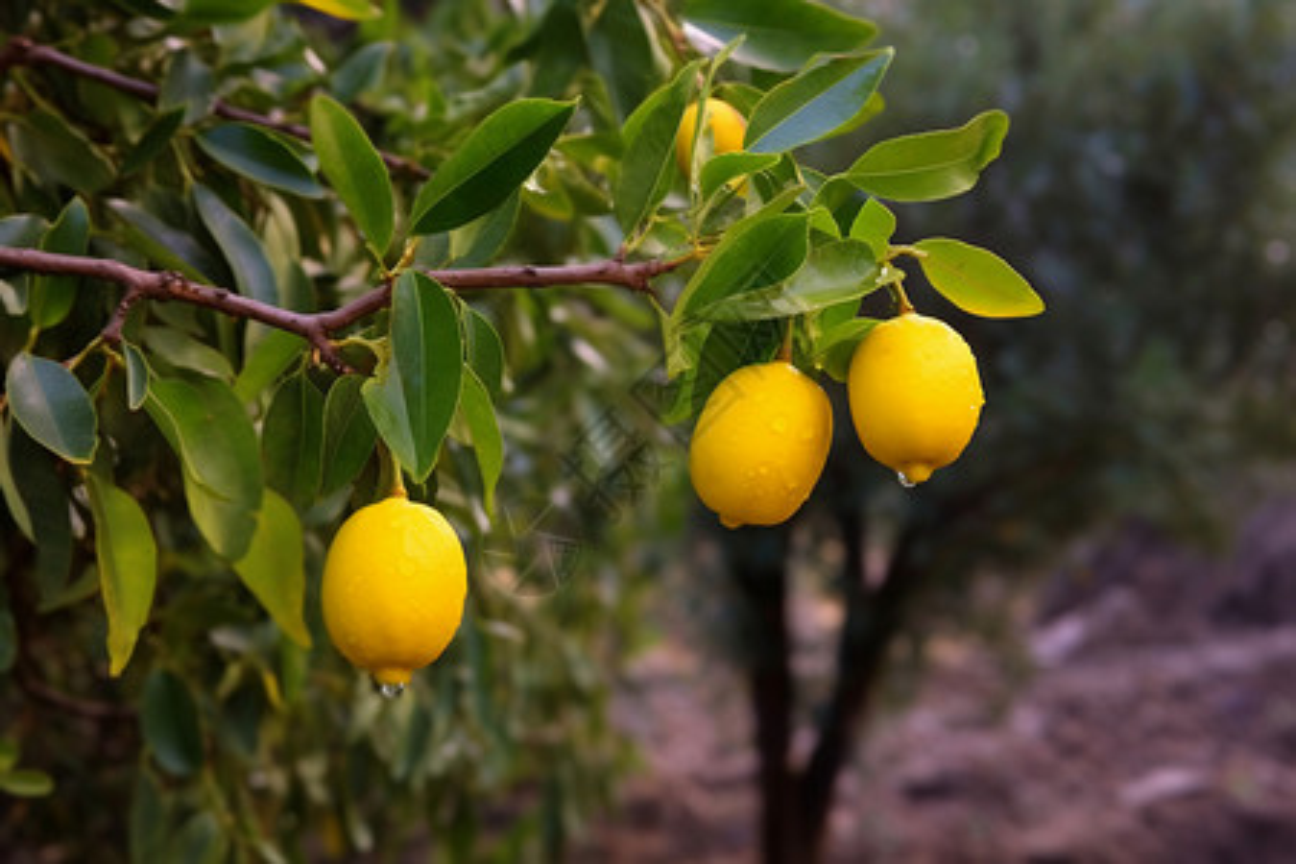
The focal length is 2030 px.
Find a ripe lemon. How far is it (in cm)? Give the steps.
Location: (393, 588)
Edge pixels: (384, 686), (401, 496)
Apparent size = √((401 − 384)² + (686 − 496)²) = 191 px
Physical size ≈ 8.1 cm
Depth = focal length × physical size ÷ apparent size = 2030 × 8.1 ÷ 191 = 86.1 cm
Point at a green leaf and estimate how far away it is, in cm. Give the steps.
Location: (419, 375)
Edge pixels: (410, 473), (427, 277)
Apparent size = √((427 − 410)² + (473 − 277)²) = 197 px
Physical size ≈ 8.1 cm
Depth = focal length × physical size ÷ apparent size = 2030 × 8.1 ÷ 197 = 83.5 cm
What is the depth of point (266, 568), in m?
0.986
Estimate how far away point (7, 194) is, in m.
1.101
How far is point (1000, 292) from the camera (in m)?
0.891
